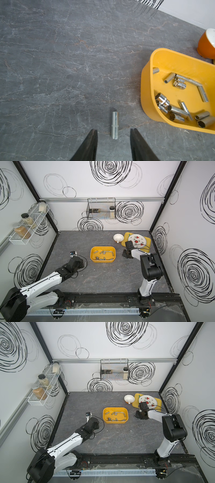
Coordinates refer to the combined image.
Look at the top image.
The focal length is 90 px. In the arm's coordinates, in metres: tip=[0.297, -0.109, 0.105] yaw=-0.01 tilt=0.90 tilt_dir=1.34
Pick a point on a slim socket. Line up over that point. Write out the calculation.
Slim socket: pixel (115, 124)
Going straight down, the gripper lands at: (100, 127)
Offset right in the picture ≈ 0.027 m
Offset up in the picture ≈ 0.004 m
Picture right, in the arm's axes = (cos(yaw), sin(yaw)) = (cos(-0.01), sin(-0.01)) = (1.000, -0.010)
Picture up, in the arm's axes = (-sin(yaw), cos(yaw)) = (0.010, 1.000)
Move = offset right × picture right + offset up × picture up = 0.027 × (1.000, -0.010) + 0.004 × (0.010, 1.000) = (0.027, 0.004) m
Target = tip + move = (0.297, -0.109) + (0.027, 0.004) = (0.324, -0.105) m
Distance to move = √(0.027² + 0.004²) = 0.027 m
Lined up before moving (within 0.02 m)? 0.027 ≥ 0.02, so no
